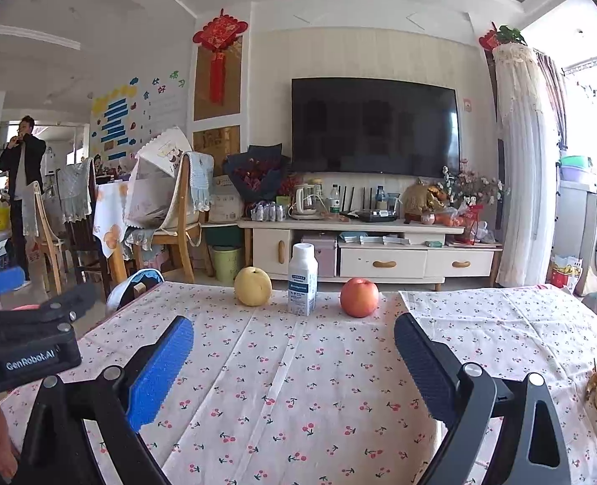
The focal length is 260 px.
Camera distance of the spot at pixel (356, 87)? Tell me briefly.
Roughly 153 centimetres from the viewpoint.
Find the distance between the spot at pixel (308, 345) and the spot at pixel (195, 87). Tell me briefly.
Looks like 216 centimetres.
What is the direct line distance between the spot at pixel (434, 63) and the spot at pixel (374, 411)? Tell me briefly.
Approximately 220 centimetres.
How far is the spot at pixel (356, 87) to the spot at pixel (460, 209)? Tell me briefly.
It comes to 109 centimetres.
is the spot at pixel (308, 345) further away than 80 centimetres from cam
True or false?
False
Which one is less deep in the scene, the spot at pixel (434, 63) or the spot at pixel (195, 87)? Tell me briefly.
The spot at pixel (434, 63), by the look of it.
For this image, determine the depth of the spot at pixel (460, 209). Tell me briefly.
That's 147 centimetres.
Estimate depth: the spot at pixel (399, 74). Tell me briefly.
Around 151 centimetres.
